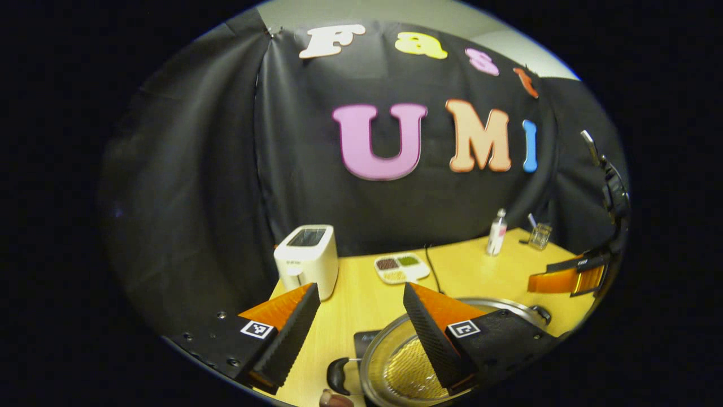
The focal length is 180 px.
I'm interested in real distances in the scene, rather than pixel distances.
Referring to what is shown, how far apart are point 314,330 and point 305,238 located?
25.9cm

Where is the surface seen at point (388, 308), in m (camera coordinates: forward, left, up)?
(0.363, -0.062, -0.271)

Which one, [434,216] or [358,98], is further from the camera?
[434,216]

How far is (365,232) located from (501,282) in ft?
1.687

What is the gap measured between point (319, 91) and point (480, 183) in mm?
714

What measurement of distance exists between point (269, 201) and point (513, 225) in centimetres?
109.5

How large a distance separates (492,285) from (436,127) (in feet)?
1.969

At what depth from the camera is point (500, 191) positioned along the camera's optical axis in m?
0.597

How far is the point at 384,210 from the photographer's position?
2.079ft

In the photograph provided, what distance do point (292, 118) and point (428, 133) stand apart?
0.483m

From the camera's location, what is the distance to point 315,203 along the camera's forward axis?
63.7 centimetres

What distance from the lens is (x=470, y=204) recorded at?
24.25 inches

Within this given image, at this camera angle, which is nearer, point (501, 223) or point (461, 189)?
point (501, 223)

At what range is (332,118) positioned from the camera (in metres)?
0.548

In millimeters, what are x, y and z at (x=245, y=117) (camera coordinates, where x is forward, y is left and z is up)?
(462, 411, 359)

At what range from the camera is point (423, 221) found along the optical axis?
63.9cm

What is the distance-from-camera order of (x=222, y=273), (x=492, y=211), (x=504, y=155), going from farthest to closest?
(x=492, y=211) > (x=504, y=155) > (x=222, y=273)

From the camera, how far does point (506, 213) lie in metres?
0.632

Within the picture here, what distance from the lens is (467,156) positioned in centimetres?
55.0

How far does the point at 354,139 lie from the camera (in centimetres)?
56.7

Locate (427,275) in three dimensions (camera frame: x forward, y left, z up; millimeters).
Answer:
(475, -193, -229)

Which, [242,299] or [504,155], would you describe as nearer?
[242,299]

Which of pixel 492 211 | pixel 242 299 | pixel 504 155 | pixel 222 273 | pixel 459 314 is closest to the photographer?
pixel 459 314
